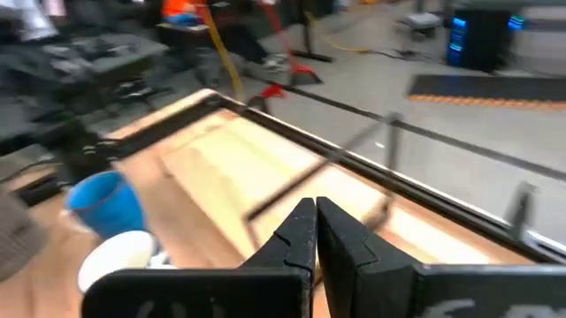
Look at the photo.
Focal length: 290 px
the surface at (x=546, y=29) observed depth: 222.0cm
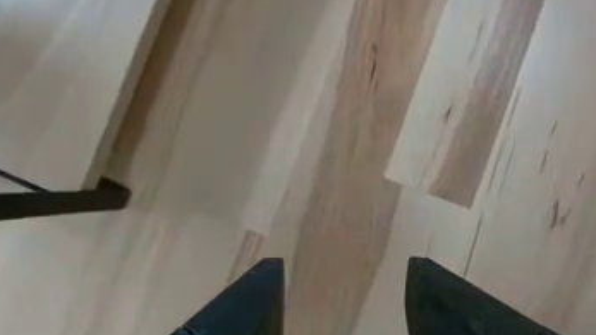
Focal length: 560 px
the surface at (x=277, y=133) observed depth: 28.5cm
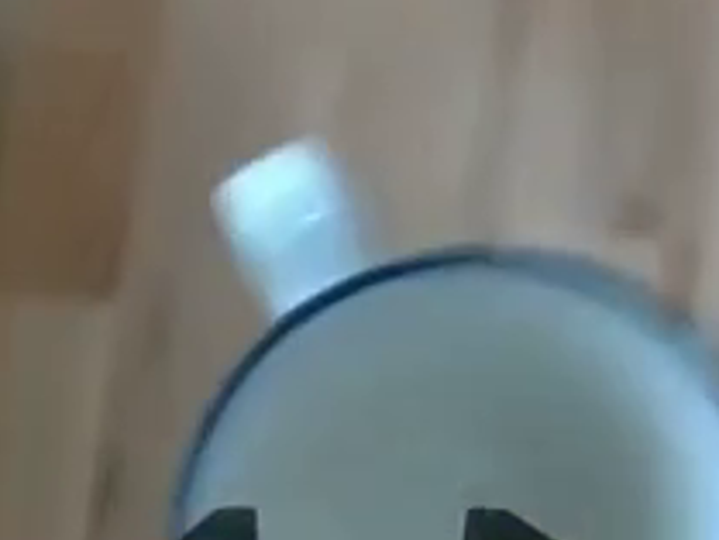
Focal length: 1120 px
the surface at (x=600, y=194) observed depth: 26.2cm
